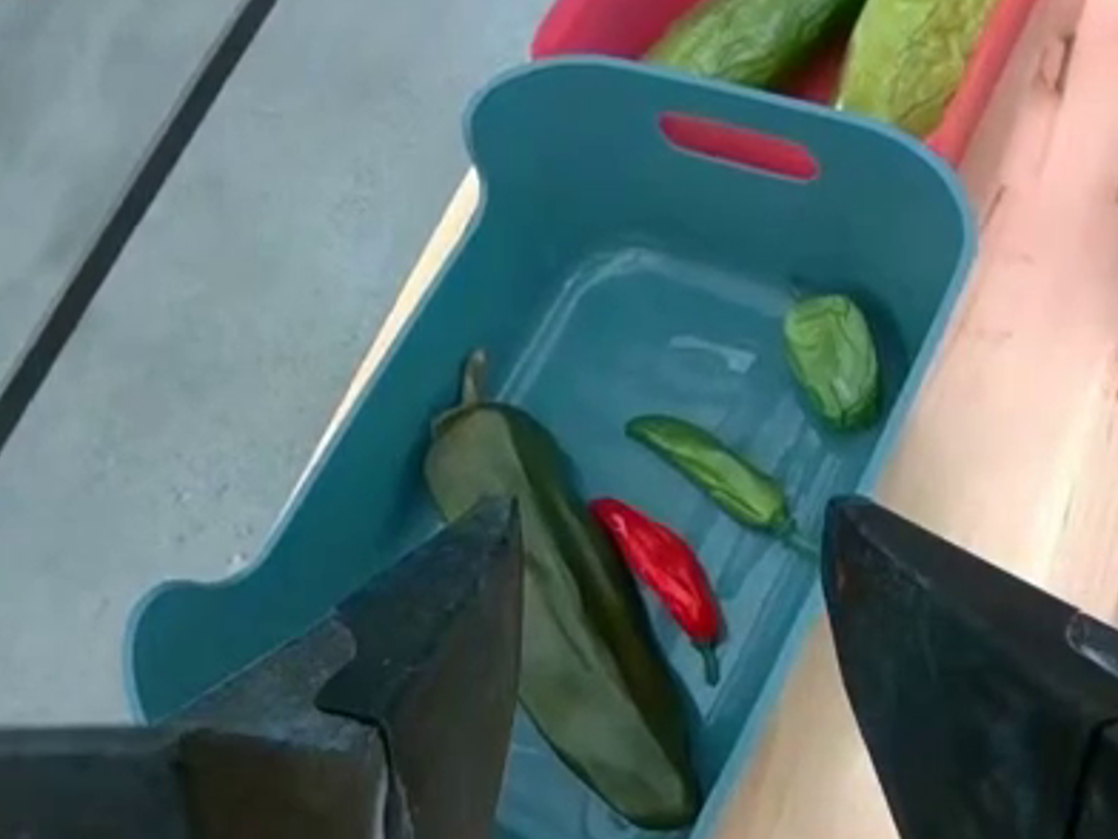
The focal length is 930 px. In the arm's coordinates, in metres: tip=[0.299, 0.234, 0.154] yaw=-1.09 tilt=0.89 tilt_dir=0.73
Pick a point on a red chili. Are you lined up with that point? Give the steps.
Red chili: pixel (663, 569)
Going straight down, the gripper lands at: (763, 676)
Error right in the picture ≈ -0.033 m
Error up in the picture ≈ 0.043 m
Picture right, in the arm's axes = (cos(yaw), sin(yaw)) = (cos(-1.09), sin(-1.09)) = (0.462, -0.887)
Picture up, in the arm's axes = (-sin(yaw), cos(yaw)) = (0.887, 0.462)
Move = error right × picture right + error up × picture up = -0.033 × (0.462, -0.887) + 0.043 × (0.887, 0.462) = (0.023, 0.049) m
New position = tip + move = (0.299, 0.234) + (0.023, 0.049) = (0.322, 0.283) m
Distance to move = √(0.023² + 0.049²) = 0.054 m
Lined up (within 0.02 m)? 0.054 ≥ 0.02, so no
